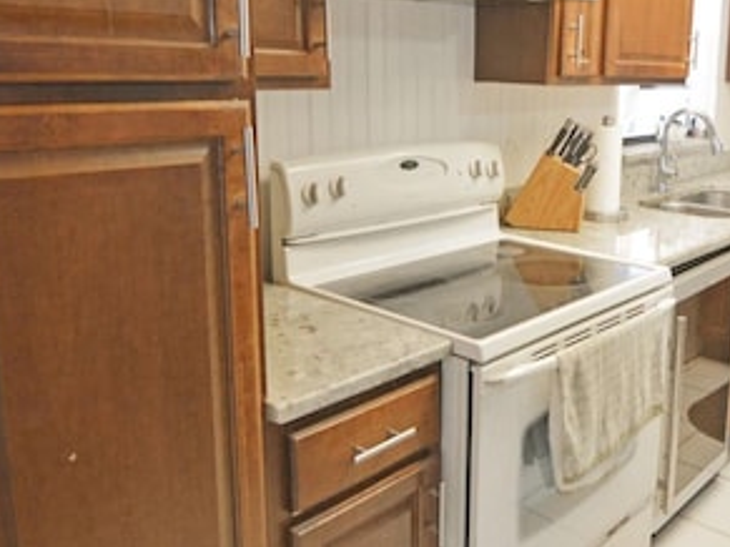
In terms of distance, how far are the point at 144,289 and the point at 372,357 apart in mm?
501

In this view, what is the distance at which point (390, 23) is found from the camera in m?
2.11

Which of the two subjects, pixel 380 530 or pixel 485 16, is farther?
pixel 485 16

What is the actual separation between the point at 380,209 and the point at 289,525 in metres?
0.86

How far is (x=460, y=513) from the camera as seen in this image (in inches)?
62.7

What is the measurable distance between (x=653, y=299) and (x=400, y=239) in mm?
665

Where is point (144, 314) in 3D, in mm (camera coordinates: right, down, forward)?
(-262, 47, 1080)

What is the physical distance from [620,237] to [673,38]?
0.76 m

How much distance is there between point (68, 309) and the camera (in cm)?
102

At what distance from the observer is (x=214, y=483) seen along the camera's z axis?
120 centimetres

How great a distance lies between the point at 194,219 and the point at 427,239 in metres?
1.12

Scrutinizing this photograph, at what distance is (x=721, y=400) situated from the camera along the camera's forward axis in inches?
98.1

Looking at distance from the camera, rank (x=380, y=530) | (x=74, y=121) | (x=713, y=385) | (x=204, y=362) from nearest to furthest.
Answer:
(x=74, y=121) < (x=204, y=362) < (x=380, y=530) < (x=713, y=385)

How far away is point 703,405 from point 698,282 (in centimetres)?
46

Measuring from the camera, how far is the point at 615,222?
2.51 m

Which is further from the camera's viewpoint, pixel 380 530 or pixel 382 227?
pixel 382 227

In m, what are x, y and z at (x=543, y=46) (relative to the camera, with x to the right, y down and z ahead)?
(0.50, -0.64, 2.14)

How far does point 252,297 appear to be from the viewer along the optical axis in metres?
1.18

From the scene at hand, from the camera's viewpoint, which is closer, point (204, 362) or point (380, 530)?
point (204, 362)

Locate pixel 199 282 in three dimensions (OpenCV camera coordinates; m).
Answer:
(-0.21, 0.01, 1.12)

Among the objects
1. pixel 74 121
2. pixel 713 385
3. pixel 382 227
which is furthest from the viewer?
pixel 713 385

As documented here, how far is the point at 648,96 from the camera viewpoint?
3.25 metres

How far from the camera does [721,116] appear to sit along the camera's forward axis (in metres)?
3.60
